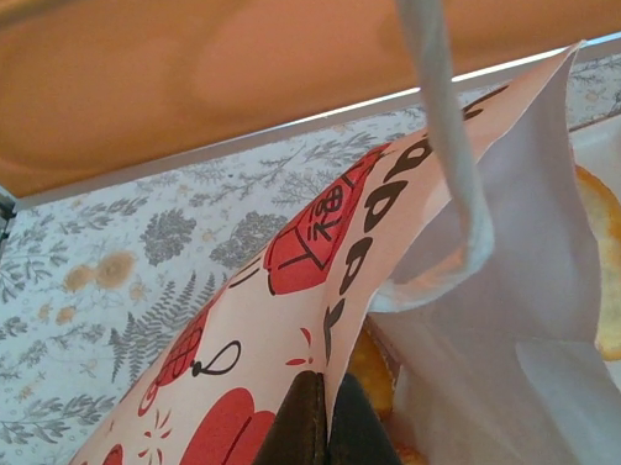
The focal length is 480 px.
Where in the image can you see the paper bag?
(267,306)

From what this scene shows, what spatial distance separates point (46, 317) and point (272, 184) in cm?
24.4

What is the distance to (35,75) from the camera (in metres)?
0.460

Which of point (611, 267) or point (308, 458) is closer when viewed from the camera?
point (308, 458)

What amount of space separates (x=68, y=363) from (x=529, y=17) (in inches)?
20.30

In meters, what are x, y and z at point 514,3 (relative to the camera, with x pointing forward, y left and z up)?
(0.428, -0.184, 0.207)

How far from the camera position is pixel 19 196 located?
1.950ft

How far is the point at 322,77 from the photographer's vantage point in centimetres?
48.2

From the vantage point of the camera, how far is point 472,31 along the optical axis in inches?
17.67

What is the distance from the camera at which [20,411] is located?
40.0 cm

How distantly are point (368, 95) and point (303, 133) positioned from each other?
0.272 ft

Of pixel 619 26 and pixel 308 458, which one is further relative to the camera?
pixel 619 26

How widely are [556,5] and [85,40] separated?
42.9 centimetres

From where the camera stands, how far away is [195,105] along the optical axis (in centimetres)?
50.1

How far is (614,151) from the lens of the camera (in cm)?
36.3

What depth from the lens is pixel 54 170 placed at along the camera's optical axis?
0.564 m

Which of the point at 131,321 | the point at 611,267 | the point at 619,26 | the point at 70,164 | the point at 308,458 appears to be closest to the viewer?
the point at 308,458

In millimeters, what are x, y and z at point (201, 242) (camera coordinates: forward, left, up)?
(442, 99, -9)
